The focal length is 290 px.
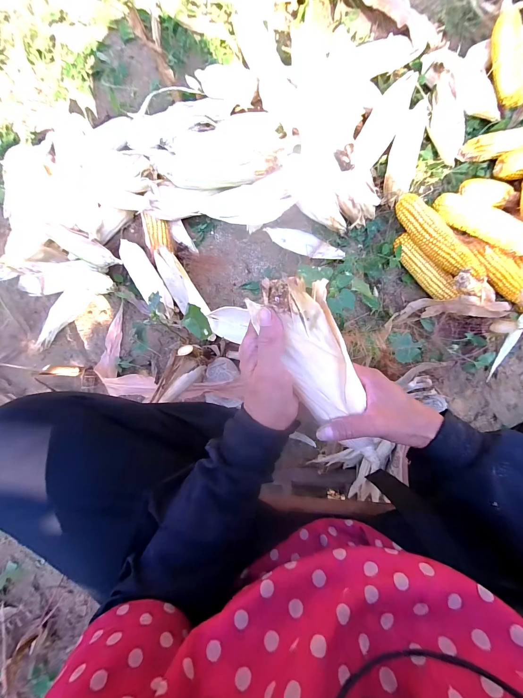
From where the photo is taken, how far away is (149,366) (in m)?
0.668

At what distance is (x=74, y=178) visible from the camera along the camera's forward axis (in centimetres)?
61.8

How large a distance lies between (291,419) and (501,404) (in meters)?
0.563

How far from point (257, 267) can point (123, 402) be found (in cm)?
43.3

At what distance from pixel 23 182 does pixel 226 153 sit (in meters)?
0.470

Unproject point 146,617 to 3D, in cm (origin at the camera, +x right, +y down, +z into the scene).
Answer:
(-8.9, 20.7, 22.2)

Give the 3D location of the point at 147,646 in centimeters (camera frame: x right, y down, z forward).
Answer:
(-8.1, 21.1, 20.3)

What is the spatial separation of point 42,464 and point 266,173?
0.646m

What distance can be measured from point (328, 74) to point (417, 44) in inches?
8.36

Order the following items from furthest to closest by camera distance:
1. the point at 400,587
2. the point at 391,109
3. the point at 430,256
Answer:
the point at 391,109
the point at 430,256
the point at 400,587

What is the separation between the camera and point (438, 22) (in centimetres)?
67.2

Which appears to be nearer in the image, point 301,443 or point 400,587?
point 400,587

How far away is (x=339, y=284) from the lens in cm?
46.8

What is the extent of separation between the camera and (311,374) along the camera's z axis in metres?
0.267

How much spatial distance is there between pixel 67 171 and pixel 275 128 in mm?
457

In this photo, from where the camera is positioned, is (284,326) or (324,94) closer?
(284,326)

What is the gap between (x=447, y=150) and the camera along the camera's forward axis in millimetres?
626

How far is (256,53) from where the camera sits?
707mm

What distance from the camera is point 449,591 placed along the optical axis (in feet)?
0.616

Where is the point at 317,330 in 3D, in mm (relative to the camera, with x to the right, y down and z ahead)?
(50, -16, 256)

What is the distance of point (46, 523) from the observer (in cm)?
26.3

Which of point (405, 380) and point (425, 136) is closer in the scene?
point (405, 380)

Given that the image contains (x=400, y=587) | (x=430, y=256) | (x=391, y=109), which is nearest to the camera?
(x=400, y=587)
